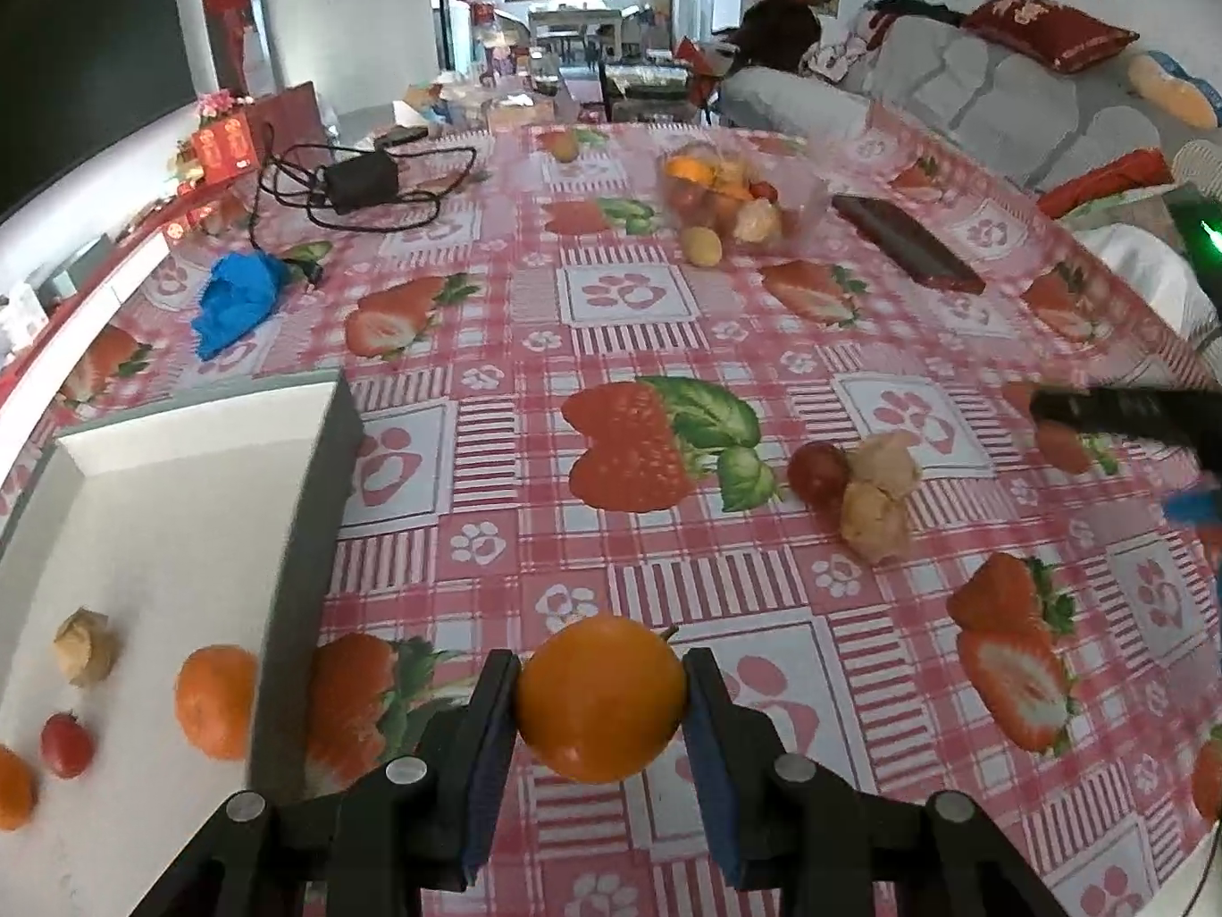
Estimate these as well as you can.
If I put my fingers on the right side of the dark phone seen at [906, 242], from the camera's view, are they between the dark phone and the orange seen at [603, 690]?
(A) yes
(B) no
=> (B)
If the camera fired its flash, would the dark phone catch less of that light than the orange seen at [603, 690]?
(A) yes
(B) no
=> (A)
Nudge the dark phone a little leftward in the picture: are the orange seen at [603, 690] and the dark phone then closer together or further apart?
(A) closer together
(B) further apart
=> (A)
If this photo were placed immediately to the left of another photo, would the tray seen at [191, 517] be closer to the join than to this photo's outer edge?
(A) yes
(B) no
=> (B)
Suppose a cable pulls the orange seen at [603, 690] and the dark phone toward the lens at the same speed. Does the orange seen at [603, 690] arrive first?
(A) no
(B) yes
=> (B)
